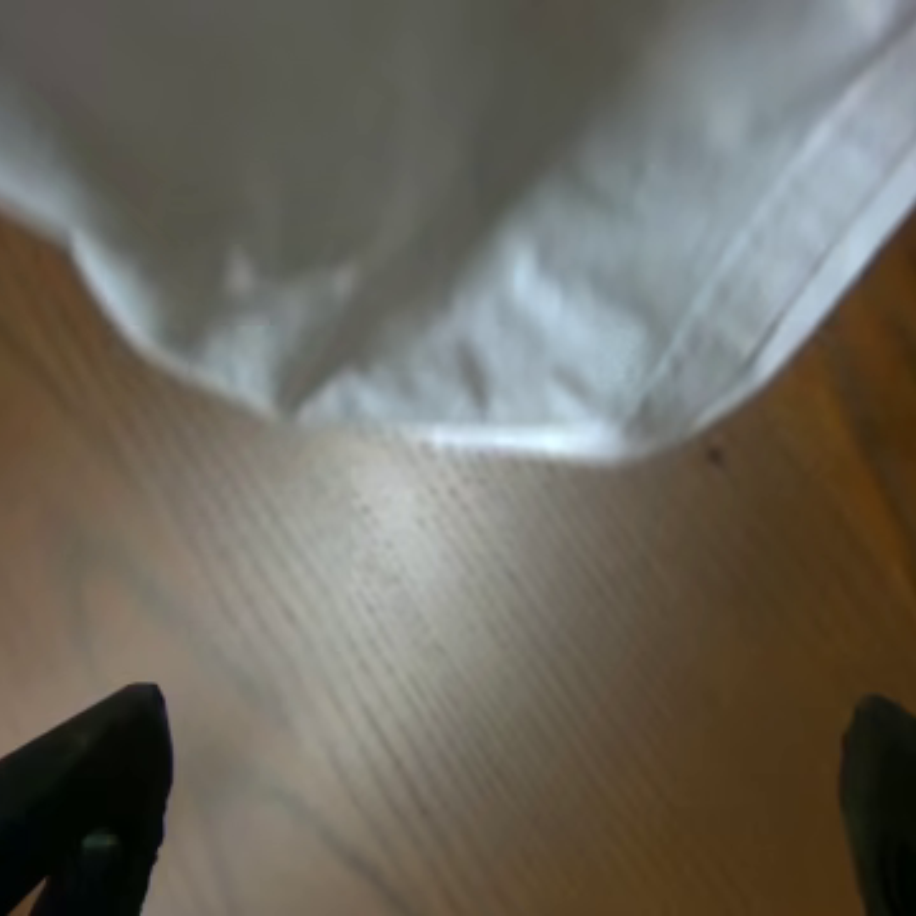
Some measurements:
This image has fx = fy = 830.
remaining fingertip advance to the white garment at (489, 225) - 15 centimetres
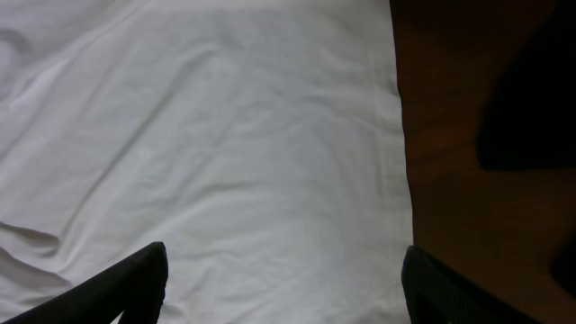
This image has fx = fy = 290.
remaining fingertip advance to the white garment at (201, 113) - 19 centimetres
